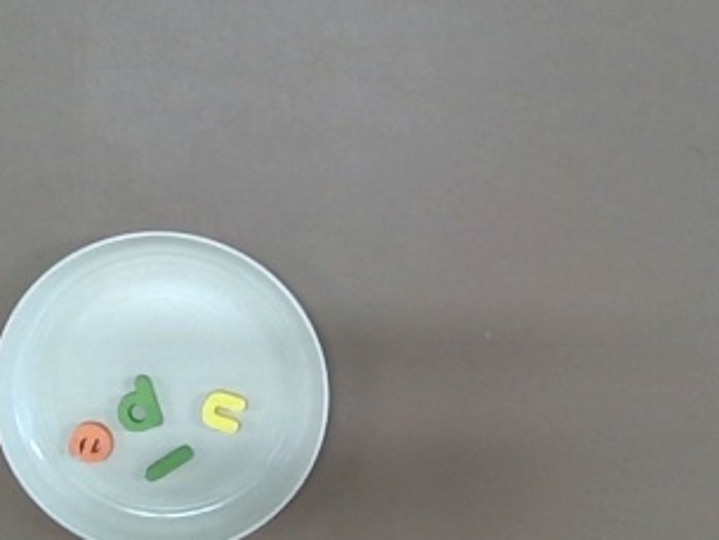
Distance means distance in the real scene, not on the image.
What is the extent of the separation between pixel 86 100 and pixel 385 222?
0.192 m

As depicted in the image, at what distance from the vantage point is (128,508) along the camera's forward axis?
550mm

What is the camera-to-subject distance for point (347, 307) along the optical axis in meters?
0.559

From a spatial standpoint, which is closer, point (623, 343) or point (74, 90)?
point (74, 90)

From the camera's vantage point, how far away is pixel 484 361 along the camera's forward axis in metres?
0.569

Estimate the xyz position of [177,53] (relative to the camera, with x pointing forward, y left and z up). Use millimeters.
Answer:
(535, 107, 127)

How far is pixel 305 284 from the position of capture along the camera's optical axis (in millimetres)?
556

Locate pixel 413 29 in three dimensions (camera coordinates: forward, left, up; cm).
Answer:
(54.5, -3.1, 14.1)

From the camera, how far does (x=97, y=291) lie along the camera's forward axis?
1.769 ft

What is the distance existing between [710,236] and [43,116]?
0.410 m

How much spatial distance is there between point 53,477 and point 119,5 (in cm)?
28.4

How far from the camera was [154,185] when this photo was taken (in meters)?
0.542

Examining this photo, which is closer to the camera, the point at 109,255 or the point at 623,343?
the point at 109,255

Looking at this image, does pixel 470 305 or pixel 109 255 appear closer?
pixel 109 255

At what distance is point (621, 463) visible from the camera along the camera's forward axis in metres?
0.583

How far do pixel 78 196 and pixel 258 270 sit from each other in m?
0.117

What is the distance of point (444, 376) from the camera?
56.8 cm

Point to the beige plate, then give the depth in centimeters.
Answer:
[159, 293], 54.4 centimeters
